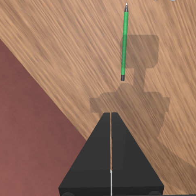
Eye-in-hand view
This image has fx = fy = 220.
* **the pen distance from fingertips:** 239 millimetres
